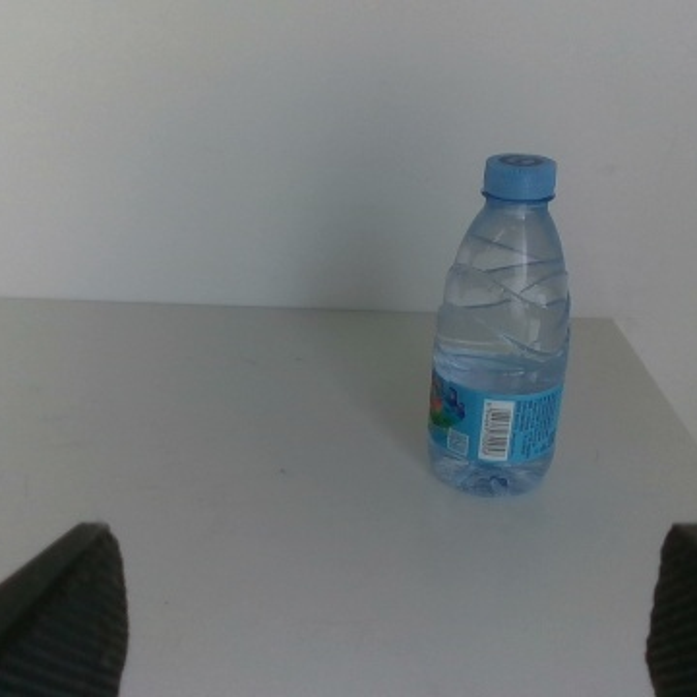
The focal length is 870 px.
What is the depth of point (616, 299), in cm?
66.2
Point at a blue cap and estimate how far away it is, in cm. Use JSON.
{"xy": [517, 181], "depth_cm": 38.3}
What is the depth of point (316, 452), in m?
0.486
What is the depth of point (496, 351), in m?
0.412
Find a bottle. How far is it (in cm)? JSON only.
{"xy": [500, 330], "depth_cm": 40.8}
